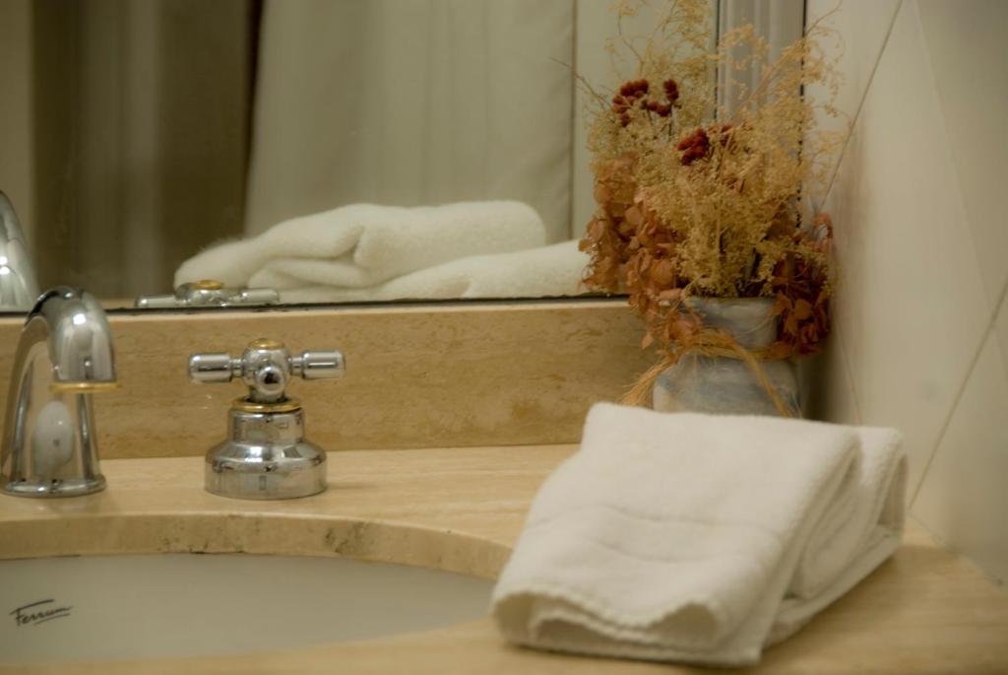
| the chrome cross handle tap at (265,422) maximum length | 0.084 meters. |
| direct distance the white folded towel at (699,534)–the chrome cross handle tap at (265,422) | 0.299 meters. |
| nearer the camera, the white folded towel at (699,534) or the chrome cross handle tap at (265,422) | The white folded towel. |
